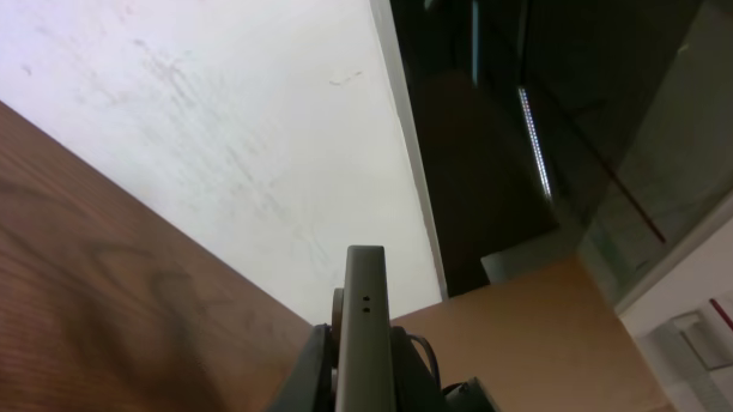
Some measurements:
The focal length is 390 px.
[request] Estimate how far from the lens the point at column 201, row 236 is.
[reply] Approximately 615 mm.
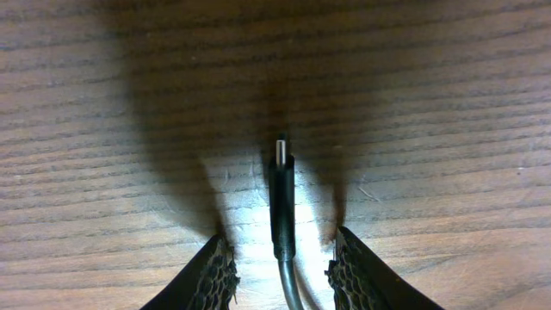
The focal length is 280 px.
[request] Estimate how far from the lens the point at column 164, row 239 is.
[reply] Approximately 94 mm.
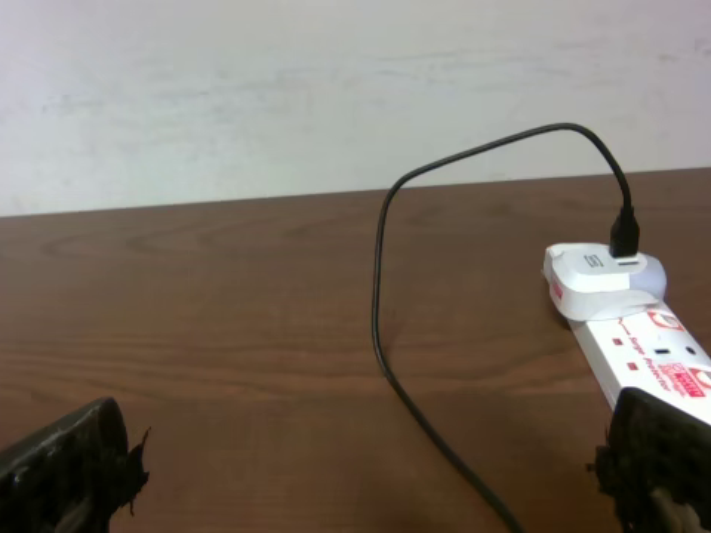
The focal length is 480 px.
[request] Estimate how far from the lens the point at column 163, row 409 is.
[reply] Approximately 331 mm.
